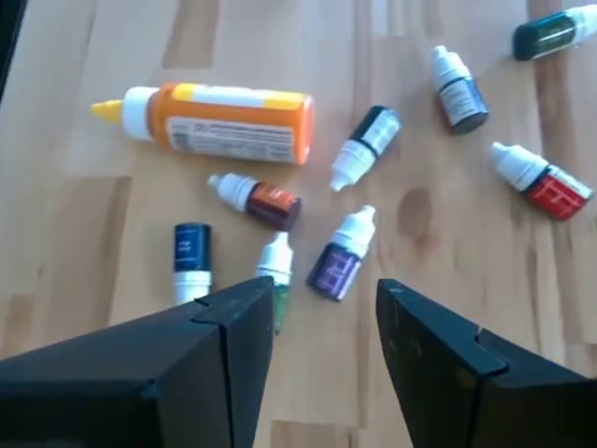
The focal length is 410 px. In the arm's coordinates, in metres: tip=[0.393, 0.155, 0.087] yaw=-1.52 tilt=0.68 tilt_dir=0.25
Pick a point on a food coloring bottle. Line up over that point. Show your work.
Food coloring bottle: at (338, 263)
Spot straight below the gripper: (343, 321)
Error right in the image ~ -0.001 m
Error up in the image ~ 0.025 m
Image right, in the arm's axes = (cos(yaw), sin(yaw)) = (cos(-1.52), sin(-1.52)) = (0.051, -0.999)
Image up, in the arm's axes = (-sin(yaw), cos(yaw)) = (0.999, 0.051)
Move = error right * image right + error up * image up = -0.001 * (0.051, -0.999) + 0.025 * (0.999, 0.051) = (0.025, 0.002) m
Target = tip + move = (0.393, 0.155) + (0.025, 0.002) = (0.418, 0.157) m
Distance to move = sqrt(0.025**2 + 0.002**2) = 0.025 m
Lined up already (within 0.02 m)? 0.025 >= 0.02, so no
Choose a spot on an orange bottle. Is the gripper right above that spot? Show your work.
Orange bottle: at (230, 122)
Spot straight below the gripper: (343, 321)
Error right in the image ~ -0.049 m
Error up in the image ~ 0.091 m
Image right, in the arm's axes = (cos(yaw), sin(yaw)) = (cos(-1.52), sin(-1.52)) = (0.051, -0.999)
Image up, in the arm's axes = (-sin(yaw), cos(yaw)) = (0.999, 0.051)
Move = error right * image right + error up * image up = -0.049 * (0.051, -0.999) + 0.091 * (0.999, 0.051) = (0.088, 0.054) m
Target = tip + move = (0.393, 0.155) + (0.088, 0.054) = (0.481, 0.209) m
Distance to move = sqrt(0.088**2 + 0.054**2) = 0.103 m
Lined up (within 0.02 m)? 0.103 >= 0.02, so no
